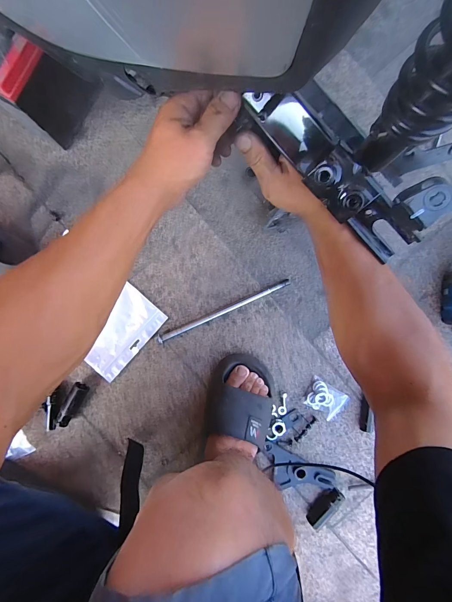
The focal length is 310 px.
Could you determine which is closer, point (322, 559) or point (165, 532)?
point (165, 532)

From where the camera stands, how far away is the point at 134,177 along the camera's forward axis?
256 mm

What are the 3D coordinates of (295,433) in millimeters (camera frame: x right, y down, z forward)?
(129, 245, 571)

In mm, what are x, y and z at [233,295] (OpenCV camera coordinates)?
(13, -11, 567)

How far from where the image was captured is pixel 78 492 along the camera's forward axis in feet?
1.839

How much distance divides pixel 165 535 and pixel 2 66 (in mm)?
540

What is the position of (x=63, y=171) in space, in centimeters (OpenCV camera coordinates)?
(-29.2, -23.4, 55.5)

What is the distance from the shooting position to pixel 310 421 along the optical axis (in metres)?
0.574

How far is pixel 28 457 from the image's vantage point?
55.7 centimetres

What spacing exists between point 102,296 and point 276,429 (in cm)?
43.3

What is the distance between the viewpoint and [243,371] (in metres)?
0.548

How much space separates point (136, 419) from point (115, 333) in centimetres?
16.4

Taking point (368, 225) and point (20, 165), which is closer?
point (368, 225)

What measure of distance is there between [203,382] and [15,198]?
1.564 ft

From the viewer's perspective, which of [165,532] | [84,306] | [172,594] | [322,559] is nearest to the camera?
[172,594]

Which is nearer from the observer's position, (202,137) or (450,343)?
(202,137)

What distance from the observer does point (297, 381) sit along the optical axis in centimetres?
57.4

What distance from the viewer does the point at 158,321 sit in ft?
1.841

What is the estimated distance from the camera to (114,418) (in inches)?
22.19

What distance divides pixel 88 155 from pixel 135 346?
14.06 inches

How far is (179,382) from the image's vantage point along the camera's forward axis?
566 mm

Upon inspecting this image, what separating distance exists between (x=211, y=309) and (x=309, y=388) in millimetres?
234

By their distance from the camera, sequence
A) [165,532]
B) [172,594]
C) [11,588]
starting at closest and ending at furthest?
1. [172,594]
2. [165,532]
3. [11,588]
